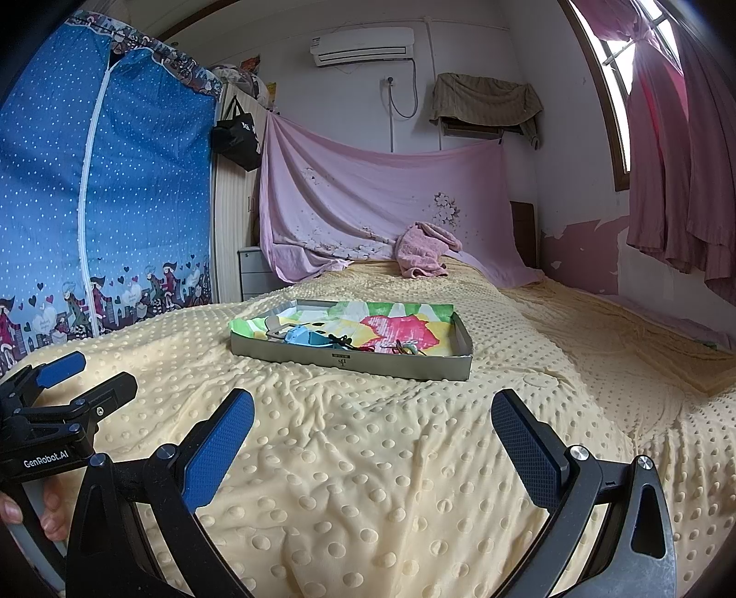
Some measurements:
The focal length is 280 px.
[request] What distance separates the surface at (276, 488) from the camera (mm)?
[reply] The range from the camera to the surface at (276, 488) is 161 mm.
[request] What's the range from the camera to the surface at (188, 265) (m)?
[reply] The z-distance from the camera to the surface at (188, 265) is 1.040 m.
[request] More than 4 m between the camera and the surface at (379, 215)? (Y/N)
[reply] N
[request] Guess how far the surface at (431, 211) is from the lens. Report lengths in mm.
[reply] From the viewpoint of this photo, the surface at (431, 211) is 1721 mm away.
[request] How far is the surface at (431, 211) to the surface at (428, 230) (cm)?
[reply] The straight-line distance between the surface at (431, 211) and the surface at (428, 230) is 30.1 cm.
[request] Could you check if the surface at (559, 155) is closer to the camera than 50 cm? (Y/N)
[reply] N
